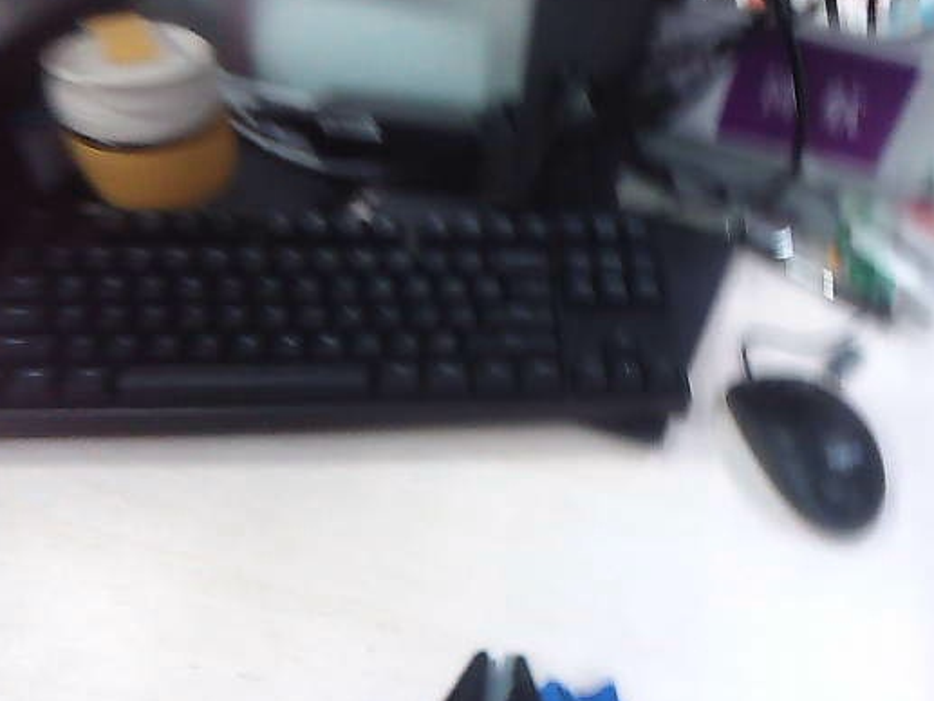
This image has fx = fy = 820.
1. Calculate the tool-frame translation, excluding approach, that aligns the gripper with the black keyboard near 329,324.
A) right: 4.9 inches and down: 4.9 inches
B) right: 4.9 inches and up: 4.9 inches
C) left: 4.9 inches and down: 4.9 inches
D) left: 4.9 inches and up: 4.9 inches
C
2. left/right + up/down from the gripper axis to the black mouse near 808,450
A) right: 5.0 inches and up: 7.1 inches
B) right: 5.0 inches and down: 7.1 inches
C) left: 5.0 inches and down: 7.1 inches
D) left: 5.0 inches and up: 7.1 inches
B
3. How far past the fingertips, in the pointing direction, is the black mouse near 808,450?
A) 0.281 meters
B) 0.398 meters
A
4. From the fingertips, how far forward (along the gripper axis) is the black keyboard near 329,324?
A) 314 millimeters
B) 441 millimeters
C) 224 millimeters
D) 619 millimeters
A
